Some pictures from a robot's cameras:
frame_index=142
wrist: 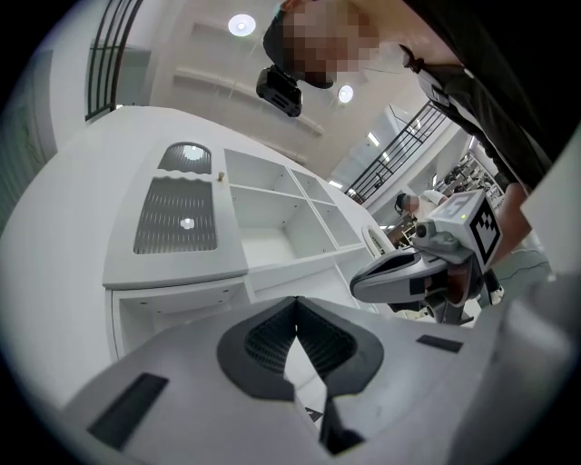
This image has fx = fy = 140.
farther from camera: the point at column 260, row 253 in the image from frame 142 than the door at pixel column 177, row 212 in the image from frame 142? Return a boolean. True
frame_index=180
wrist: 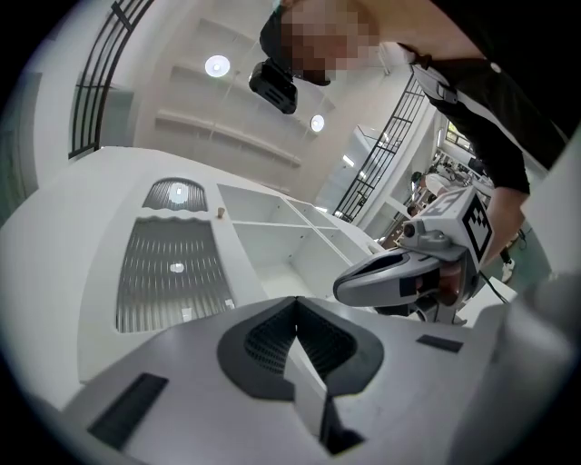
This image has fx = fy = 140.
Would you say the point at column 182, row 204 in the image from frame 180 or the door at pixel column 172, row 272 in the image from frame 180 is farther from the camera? The point at column 182, row 204 in the image from frame 180.
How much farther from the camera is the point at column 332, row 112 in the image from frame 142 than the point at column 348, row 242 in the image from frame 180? 3.06 metres.
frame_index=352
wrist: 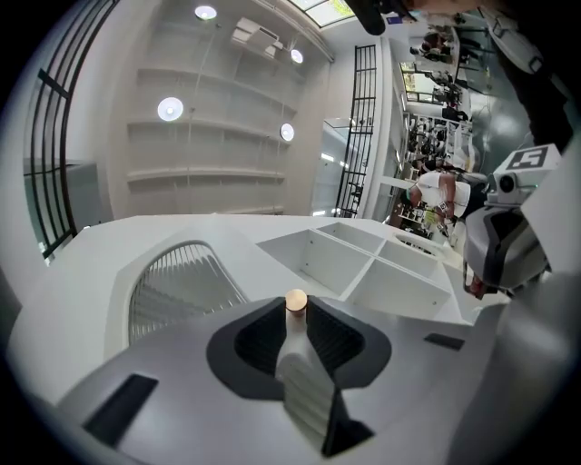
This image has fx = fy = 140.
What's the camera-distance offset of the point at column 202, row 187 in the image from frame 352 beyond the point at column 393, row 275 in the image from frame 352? 3.04 metres.
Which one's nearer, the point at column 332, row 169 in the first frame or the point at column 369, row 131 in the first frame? The point at column 369, row 131 in the first frame.
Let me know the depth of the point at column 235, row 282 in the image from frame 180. 0.23 metres.
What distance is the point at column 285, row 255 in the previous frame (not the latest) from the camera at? 0.68 metres.
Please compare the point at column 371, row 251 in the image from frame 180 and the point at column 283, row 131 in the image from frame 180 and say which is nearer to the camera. The point at column 371, row 251 in the image from frame 180.
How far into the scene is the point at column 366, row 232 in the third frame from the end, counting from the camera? 1.52 metres.
